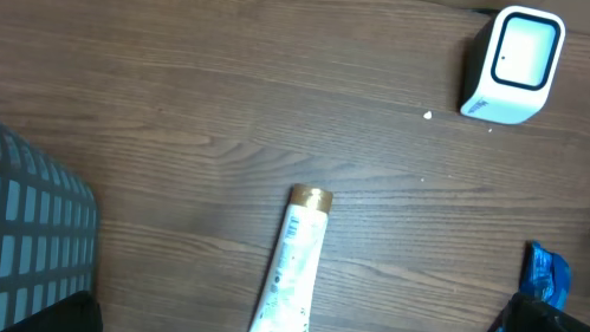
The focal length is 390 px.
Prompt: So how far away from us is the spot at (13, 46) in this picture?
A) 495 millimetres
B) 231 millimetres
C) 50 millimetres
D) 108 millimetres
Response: A

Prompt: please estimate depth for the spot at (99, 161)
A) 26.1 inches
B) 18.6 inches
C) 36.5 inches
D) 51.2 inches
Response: B

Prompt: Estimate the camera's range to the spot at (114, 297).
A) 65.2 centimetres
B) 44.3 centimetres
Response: B

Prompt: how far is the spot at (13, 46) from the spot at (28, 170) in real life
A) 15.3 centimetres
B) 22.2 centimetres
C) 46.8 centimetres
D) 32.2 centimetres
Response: D

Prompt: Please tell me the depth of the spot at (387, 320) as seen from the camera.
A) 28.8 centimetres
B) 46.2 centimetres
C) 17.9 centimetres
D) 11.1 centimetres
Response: B

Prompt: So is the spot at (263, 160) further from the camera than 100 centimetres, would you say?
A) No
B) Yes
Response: A

